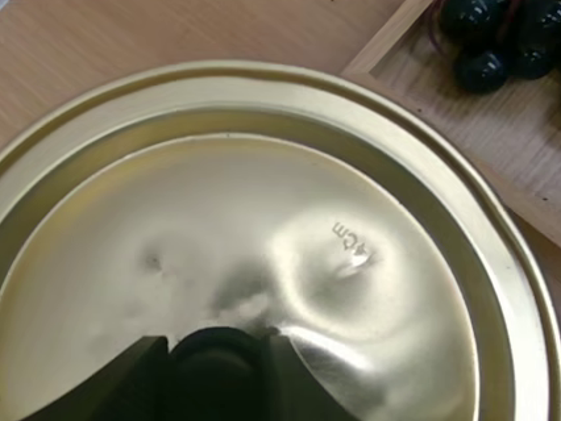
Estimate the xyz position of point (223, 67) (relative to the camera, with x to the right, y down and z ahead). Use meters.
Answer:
(-0.016, -0.039, 0.141)

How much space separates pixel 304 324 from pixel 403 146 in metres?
0.054

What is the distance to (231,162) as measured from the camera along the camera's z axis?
14.3 centimetres

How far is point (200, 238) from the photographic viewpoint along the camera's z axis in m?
0.141

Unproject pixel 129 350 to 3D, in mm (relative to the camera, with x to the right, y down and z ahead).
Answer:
(-34, 32, 114)

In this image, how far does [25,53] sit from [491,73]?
19.9cm

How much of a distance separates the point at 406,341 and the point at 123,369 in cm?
7.4

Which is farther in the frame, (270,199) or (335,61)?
(335,61)

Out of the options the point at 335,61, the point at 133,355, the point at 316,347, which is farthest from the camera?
the point at 335,61

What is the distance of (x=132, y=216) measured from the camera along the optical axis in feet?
0.467

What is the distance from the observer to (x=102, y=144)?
14.1cm

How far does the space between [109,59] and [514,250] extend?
0.607 ft

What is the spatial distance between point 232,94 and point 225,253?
43mm

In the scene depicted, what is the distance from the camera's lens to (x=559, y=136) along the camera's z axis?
204 millimetres

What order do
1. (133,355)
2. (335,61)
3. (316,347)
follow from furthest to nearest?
(335,61), (316,347), (133,355)

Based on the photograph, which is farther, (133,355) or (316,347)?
(316,347)

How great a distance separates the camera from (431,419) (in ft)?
0.436

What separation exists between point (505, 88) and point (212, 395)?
0.551 ft

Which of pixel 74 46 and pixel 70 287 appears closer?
pixel 70 287

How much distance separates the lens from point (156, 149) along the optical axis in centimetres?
14.4

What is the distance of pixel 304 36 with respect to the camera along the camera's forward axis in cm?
22.6

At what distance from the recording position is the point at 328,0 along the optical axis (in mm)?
228

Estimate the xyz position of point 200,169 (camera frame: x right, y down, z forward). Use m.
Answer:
(-0.022, -0.011, 0.143)
